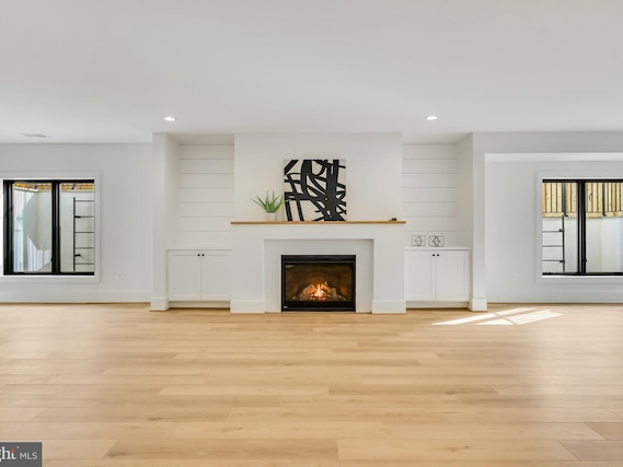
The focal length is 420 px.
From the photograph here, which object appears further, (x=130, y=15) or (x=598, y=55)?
(x=598, y=55)

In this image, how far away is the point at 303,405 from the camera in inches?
99.9

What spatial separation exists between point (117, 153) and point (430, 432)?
6.33 meters

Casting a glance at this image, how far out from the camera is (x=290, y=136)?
603 cm

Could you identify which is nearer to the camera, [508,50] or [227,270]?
[508,50]

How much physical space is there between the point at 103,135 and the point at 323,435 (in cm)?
564

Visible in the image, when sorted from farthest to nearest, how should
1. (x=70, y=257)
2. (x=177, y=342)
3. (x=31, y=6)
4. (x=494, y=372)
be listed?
(x=70, y=257) > (x=177, y=342) > (x=494, y=372) > (x=31, y=6)

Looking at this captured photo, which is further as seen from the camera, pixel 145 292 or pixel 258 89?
pixel 145 292

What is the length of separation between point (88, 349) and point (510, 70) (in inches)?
177

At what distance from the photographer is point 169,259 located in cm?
605

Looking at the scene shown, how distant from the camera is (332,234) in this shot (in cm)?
575

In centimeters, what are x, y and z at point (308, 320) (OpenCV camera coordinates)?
(-4, 108, 517)

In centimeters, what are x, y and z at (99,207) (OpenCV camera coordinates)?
(-337, -42, 670)

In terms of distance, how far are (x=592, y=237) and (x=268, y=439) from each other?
6811 millimetres

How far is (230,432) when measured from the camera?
7.15ft

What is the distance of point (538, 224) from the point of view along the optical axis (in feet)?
21.4

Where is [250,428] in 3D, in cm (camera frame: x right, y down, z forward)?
(-32, 103, 223)

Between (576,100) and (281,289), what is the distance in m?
4.12

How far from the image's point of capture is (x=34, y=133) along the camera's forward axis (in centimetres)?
604

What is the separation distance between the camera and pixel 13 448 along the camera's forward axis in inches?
80.6

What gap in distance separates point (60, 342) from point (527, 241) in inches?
251

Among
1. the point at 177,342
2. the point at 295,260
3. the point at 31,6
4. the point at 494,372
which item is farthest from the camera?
the point at 295,260

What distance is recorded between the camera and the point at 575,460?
189cm
